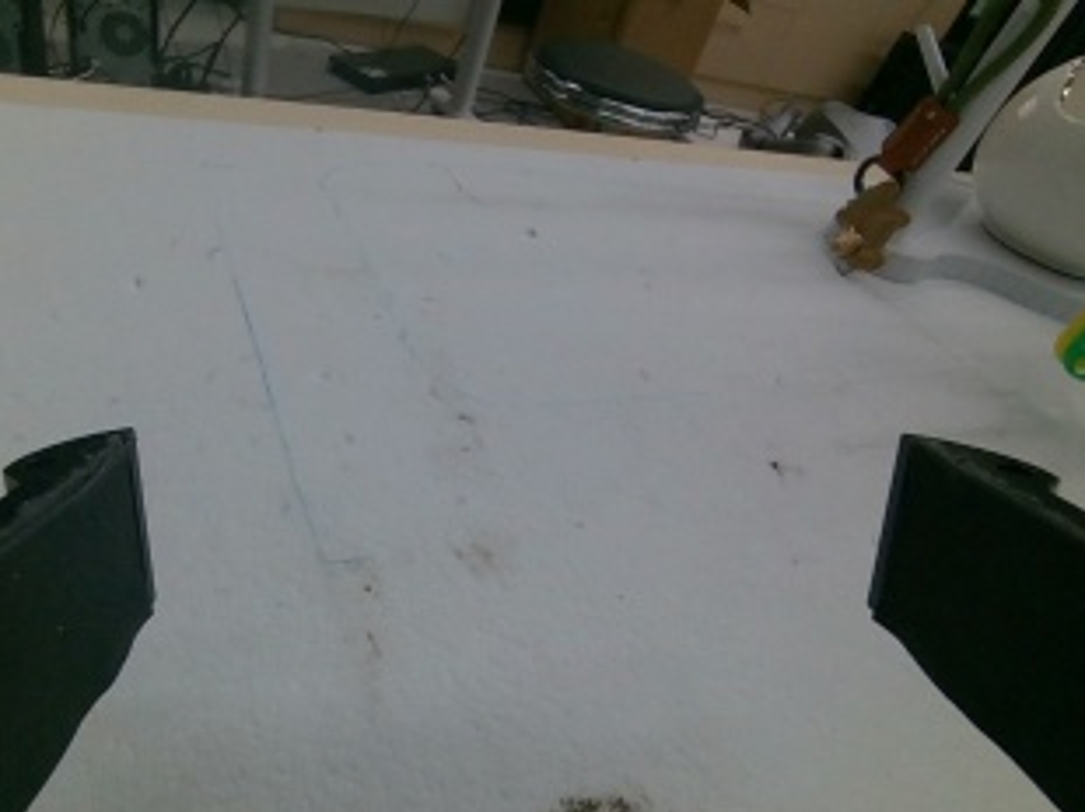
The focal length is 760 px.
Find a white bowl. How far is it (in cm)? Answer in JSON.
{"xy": [1076, 159], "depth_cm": 41.6}
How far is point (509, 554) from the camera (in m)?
0.212
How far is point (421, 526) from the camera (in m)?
0.213
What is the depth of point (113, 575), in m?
0.080
